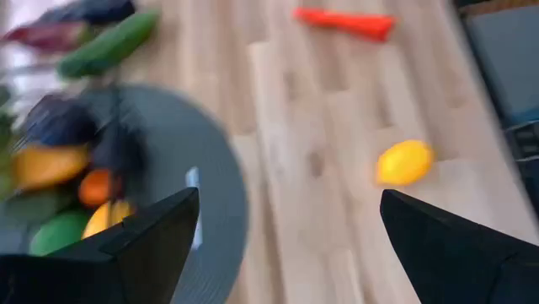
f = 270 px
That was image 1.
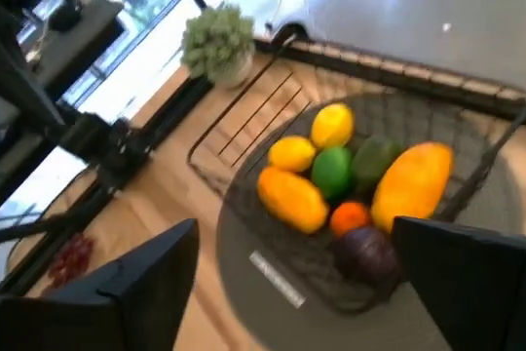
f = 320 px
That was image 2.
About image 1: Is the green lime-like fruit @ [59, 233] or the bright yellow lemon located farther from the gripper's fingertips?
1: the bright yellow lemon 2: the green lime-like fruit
2

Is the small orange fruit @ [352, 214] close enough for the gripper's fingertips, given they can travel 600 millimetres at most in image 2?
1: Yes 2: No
1

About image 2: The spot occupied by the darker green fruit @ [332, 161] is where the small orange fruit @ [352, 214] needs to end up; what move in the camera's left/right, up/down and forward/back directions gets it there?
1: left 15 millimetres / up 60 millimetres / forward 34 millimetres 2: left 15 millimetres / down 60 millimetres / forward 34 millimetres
1

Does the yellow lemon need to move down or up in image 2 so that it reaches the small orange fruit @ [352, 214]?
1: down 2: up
1

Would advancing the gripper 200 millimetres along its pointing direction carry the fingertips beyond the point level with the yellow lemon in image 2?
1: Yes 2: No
2

